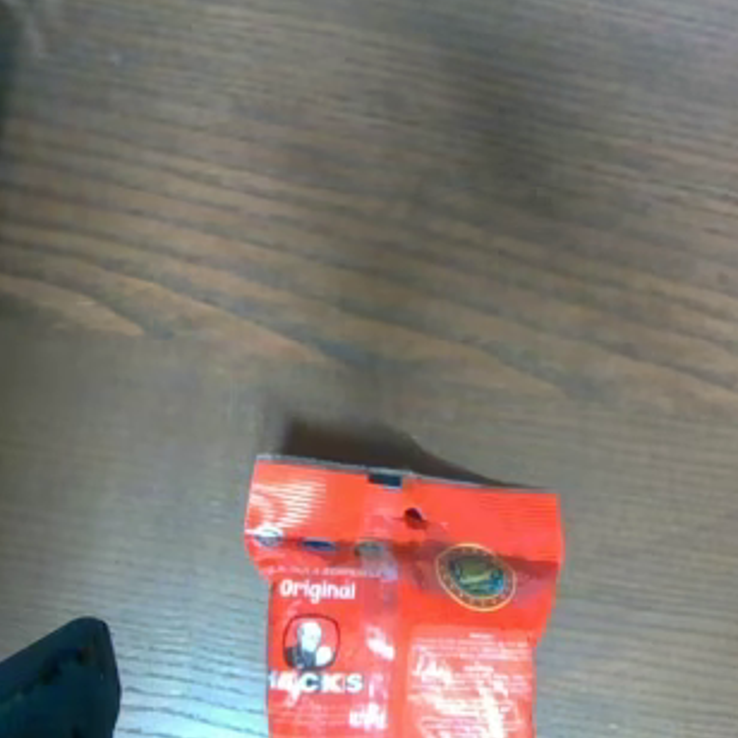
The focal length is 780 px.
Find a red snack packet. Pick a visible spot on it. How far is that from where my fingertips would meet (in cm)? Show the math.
Where the fingertips would meet: pixel (419, 664), depth ~ 9.5 cm
Red snack packet: pixel (408, 559), depth ~ 25.6 cm
Forward = object depth - fingertip depth = 25.6 - 9.5 = 16.1 cm
Right of the fingertips ~ -0.5 cm
Down from the fingertips ~ 2.2 cm
Straight-line distance = sqrt(forward**2 + right**2 + down**2) = sqrt(16.1**2 + (-0.5)**2 + 2.2**2) = 16.3 cm
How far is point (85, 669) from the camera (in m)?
0.09
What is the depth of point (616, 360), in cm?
30.6
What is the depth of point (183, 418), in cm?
29.0
